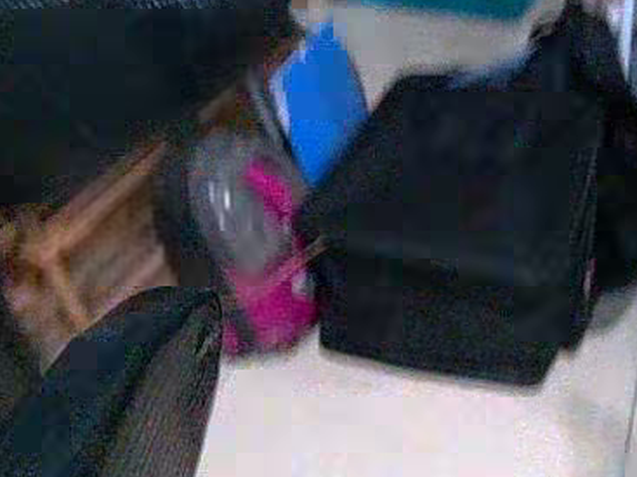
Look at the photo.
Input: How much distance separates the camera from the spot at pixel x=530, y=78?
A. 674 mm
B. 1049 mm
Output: B
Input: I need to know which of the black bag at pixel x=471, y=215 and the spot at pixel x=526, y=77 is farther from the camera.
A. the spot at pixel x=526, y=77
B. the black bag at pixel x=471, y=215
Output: A
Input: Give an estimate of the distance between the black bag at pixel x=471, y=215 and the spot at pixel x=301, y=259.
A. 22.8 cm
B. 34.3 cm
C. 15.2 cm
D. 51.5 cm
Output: A
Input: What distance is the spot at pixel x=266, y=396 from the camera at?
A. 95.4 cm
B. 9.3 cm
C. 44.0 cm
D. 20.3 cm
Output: A
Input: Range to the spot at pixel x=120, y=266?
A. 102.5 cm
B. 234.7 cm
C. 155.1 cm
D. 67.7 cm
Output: A
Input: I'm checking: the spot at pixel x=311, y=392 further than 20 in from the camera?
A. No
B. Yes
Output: B
